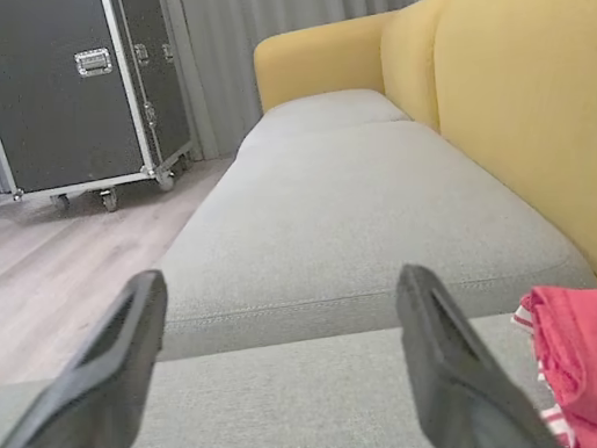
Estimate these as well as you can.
distance from camera to the spot at pixel 397,29? Round it.
Answer:
roughly 213 centimetres
i need the depth for the spot at pixel 153,24
Round it.
Answer:
roughly 303 centimetres
Please tell me the depth of the spot at pixel 177,26 as seen from the camera. Round it.
Answer:
roughly 354 centimetres
Compute the depth of the spot at pixel 276,28 in camera coordinates. Round it.
Answer:
roughly 354 centimetres
What's the distance between the spot at pixel 397,29 and the spot at pixel 121,190? Round it.
Answer:
roughly 172 centimetres
How far off is the spot at pixel 332,170 from whoever took this picture? Round it.
Answer:
roughly 110 centimetres
